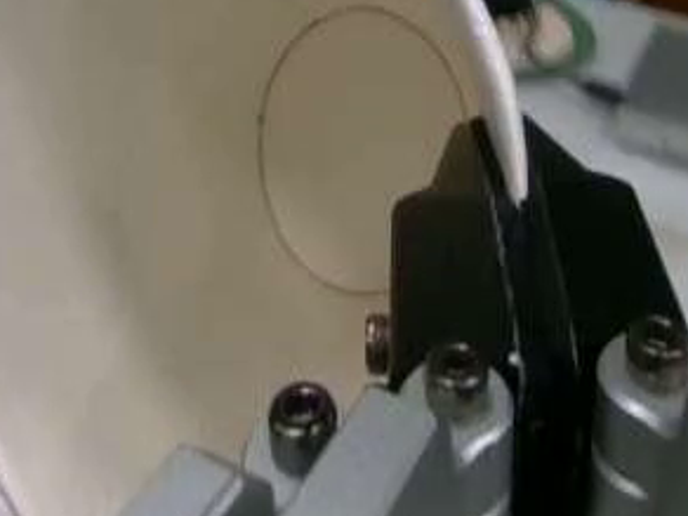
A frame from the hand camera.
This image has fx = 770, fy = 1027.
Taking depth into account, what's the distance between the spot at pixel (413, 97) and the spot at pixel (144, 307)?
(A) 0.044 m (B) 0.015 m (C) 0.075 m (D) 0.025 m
(C) 0.075 m

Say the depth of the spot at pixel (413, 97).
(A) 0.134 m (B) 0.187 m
(B) 0.187 m

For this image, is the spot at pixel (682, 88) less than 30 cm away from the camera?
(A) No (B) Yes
(A) No

